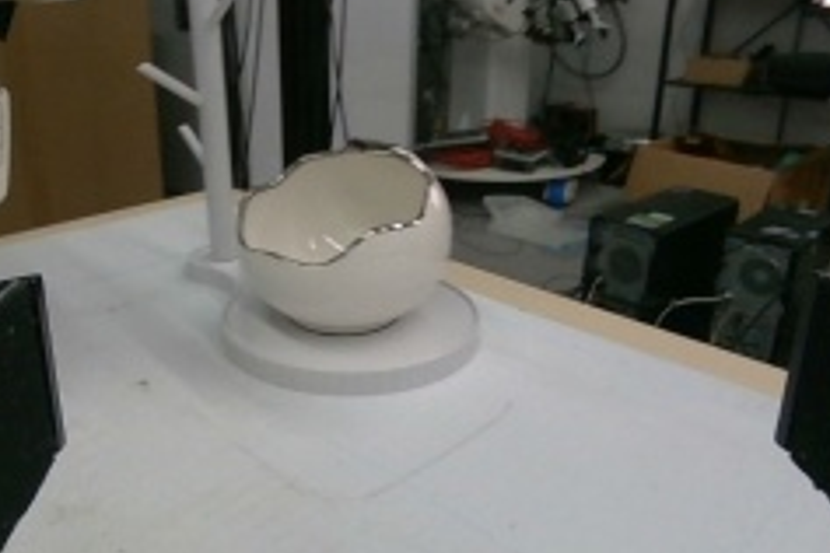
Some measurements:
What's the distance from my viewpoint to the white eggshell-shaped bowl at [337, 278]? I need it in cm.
It's about 42.5 cm away.
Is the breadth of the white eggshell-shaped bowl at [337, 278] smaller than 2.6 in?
no
